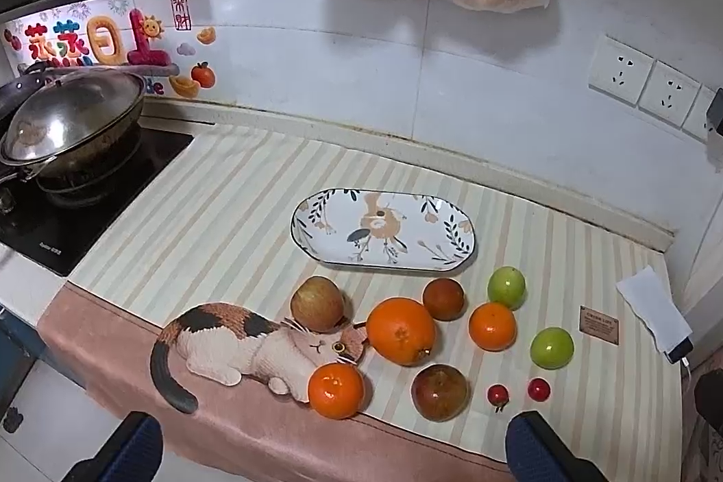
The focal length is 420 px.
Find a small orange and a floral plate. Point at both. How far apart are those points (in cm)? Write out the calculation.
Small orange: pixel (491, 322), depth: about 50.5 cm
Floral plate: pixel (342, 226), depth: about 65.2 cm
Gap in the image plane: about 23.2 cm
Depth gap = 65.2 - 50.5 = 14.7 cm
Total distance = sqrt(gap in the image plane^2 + depth gap^2) = sqrt(23.2^2 + 14.7^2) = 27.5 cm
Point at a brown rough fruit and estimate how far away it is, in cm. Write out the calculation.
Location: (315, 304)
Edges: (297, 290), (342, 319)
Apparent span = sqrt((342 - 297)^2 + (319 - 290)^2) = 54 px
Actual span: about 6.7 cm
Depth = focal length * actual span / apparent span = 420 * 6.7 / 54 = 52.1 cm
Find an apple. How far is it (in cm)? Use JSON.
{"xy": [506, 285], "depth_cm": 53.4}
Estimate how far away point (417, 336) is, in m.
0.473
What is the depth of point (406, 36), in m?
0.573
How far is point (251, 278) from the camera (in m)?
0.603
